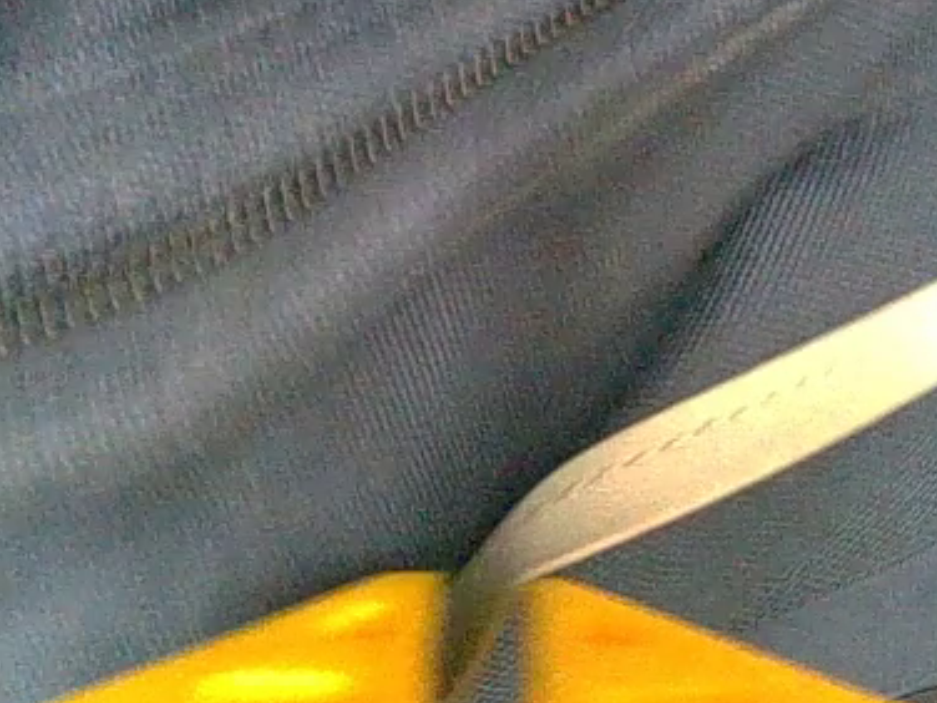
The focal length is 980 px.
horizontal and vertical TCP correction for the backpack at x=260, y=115:
Left: 17 mm, up: 50 mm
